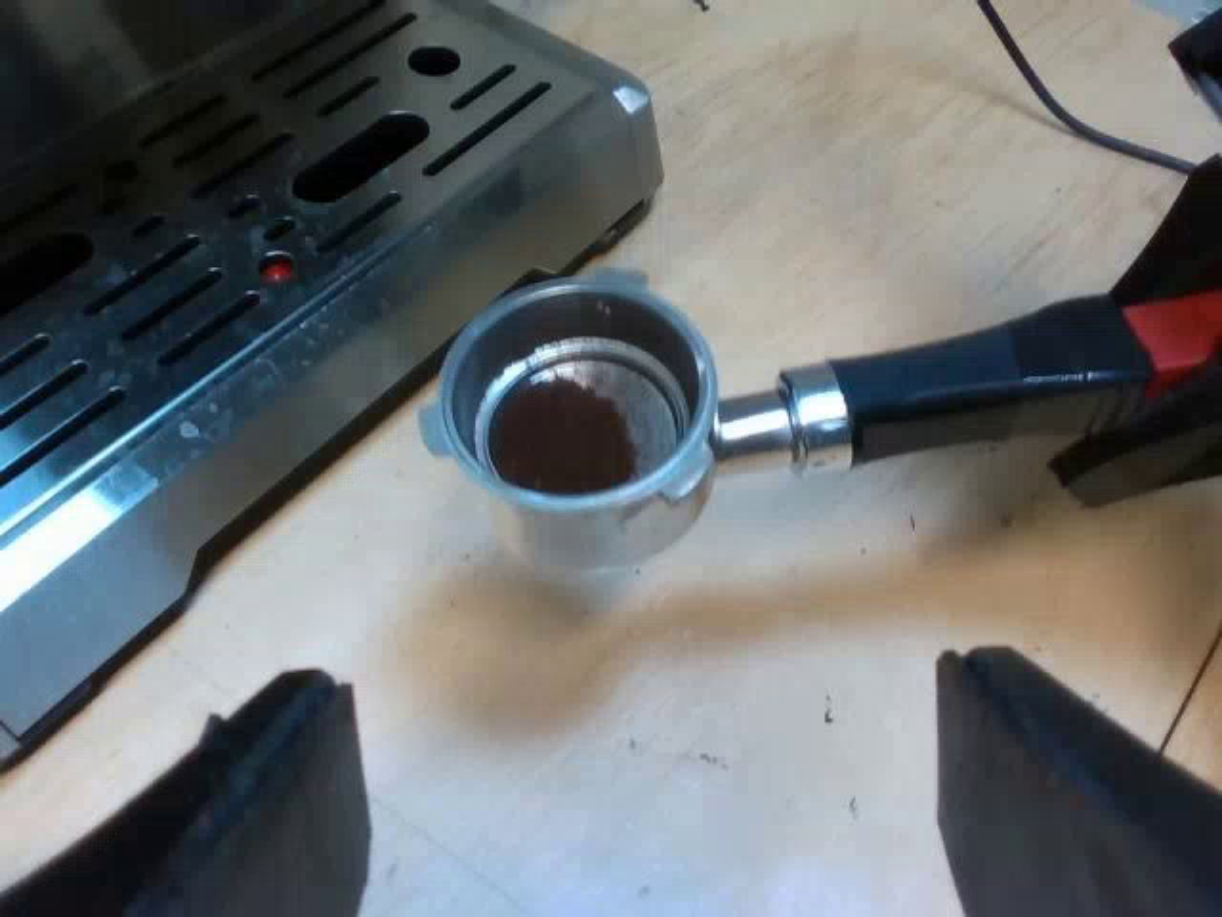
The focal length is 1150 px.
Say the depth of the dark handle at [1066, 367].
0.265 m

How much jaw opening does the dark handle at [1066, 367] require?
0.025 m

From end to end, how long is the dark handle at [1066, 367]?
0.070 m

